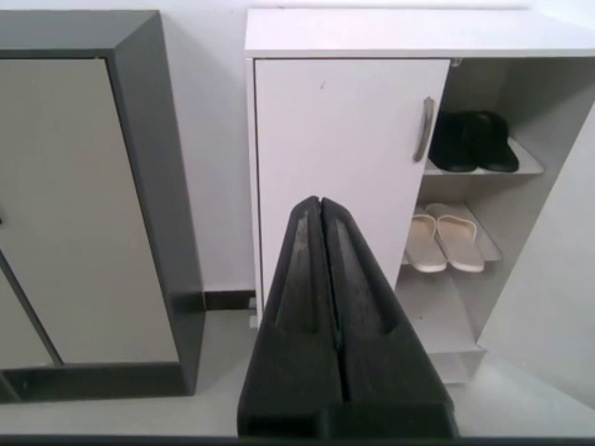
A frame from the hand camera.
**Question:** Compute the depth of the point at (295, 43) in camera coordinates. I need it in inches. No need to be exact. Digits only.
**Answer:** 20

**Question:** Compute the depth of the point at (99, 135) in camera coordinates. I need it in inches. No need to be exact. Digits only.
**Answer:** 21

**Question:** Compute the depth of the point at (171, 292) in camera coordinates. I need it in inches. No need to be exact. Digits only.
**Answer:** 29

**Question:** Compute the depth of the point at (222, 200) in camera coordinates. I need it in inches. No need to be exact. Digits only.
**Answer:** 37

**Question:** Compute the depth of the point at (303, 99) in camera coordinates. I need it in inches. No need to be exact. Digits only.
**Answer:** 21

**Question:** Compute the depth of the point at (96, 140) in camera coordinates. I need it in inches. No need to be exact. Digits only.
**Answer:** 21

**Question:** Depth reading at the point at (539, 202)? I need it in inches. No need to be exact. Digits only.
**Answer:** 27

